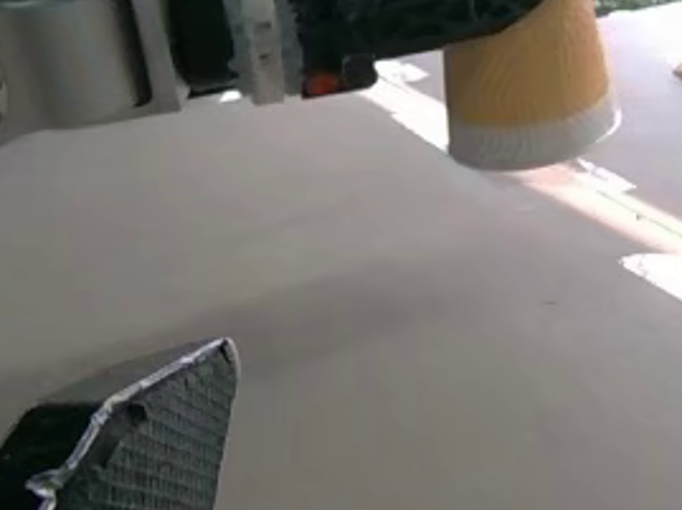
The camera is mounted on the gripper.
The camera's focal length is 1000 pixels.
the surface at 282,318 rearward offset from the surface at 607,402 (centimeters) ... 9.5
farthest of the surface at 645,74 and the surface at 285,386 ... surface at 645,74
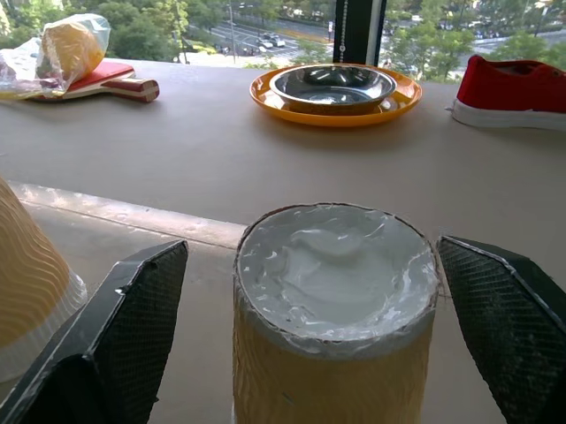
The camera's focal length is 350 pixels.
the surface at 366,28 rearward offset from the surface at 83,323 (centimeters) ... 57.1
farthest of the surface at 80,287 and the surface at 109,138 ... surface at 109,138
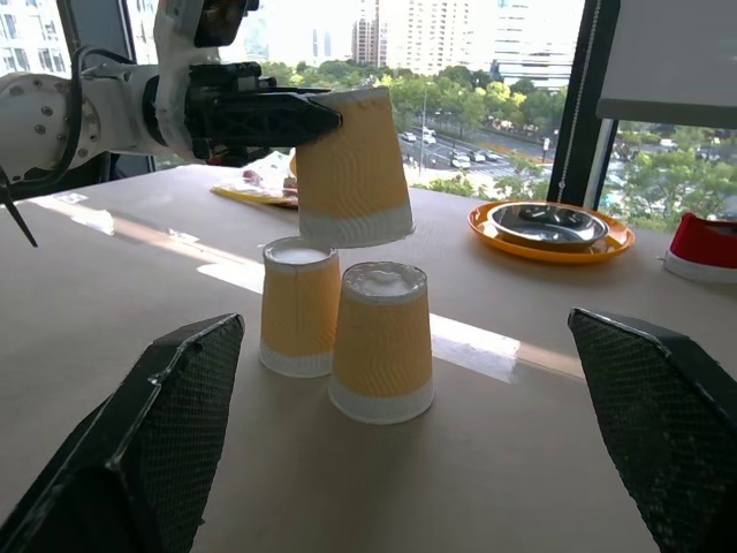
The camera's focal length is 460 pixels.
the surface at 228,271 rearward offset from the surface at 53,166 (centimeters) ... 18.5
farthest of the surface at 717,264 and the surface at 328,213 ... surface at 717,264
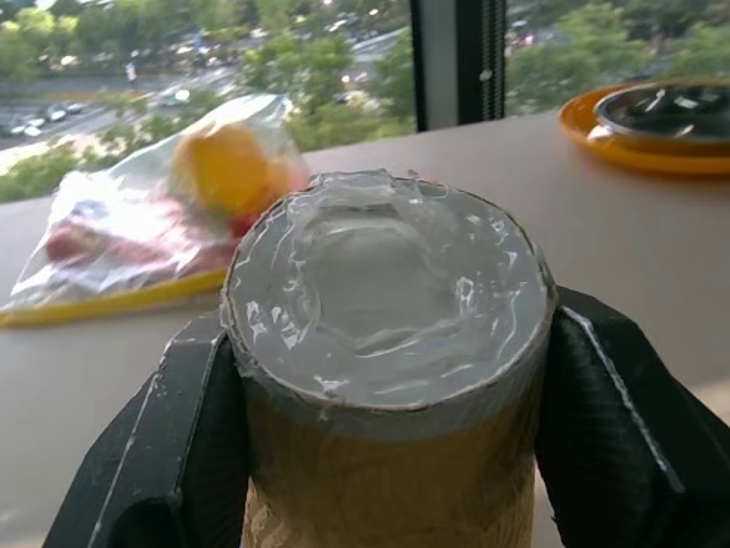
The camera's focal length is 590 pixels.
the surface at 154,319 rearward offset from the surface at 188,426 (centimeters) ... 29.7
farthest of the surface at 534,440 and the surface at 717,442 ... surface at 534,440
